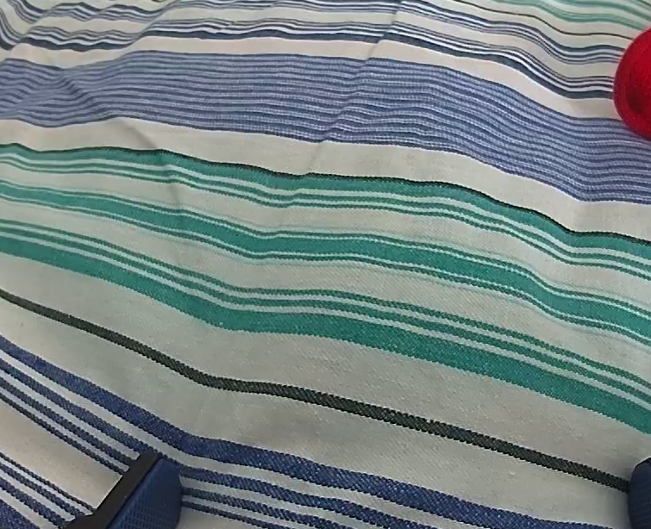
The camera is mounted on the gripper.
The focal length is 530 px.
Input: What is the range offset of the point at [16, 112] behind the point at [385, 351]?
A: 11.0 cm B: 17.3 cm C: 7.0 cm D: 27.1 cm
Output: A: 11.0 cm
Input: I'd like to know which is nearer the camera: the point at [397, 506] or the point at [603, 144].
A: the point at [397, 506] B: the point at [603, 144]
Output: A: the point at [397, 506]
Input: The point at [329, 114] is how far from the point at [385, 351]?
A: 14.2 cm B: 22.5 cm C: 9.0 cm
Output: C: 9.0 cm
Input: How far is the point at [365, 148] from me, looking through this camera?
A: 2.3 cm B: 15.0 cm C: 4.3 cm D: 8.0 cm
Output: B: 15.0 cm
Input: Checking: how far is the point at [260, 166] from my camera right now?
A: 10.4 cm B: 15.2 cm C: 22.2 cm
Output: B: 15.2 cm
